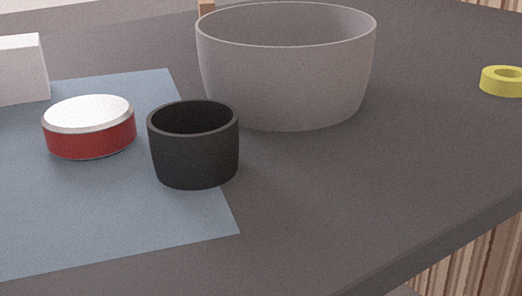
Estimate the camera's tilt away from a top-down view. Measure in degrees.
62
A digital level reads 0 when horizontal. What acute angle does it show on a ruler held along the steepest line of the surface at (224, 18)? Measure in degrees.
89
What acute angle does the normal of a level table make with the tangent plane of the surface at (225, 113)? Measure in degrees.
0
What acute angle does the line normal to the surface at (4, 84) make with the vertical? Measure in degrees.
90
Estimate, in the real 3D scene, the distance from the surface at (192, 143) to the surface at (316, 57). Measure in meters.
0.15
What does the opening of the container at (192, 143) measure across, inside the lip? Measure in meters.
0.07
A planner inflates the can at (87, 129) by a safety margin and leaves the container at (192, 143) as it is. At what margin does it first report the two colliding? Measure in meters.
0.04
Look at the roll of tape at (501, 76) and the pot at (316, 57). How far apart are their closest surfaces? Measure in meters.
0.14
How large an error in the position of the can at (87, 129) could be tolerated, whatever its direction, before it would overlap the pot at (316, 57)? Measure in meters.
0.08
